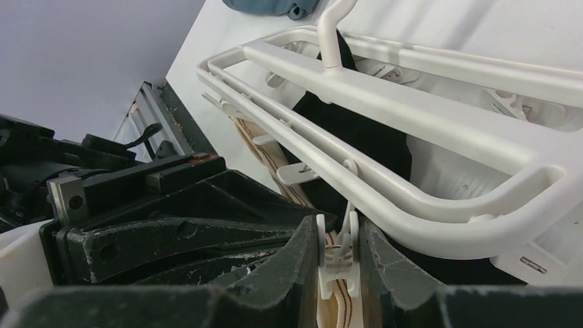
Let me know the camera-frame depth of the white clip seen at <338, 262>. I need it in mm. 145mm
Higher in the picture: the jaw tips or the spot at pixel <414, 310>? the jaw tips
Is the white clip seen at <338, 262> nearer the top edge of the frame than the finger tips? no
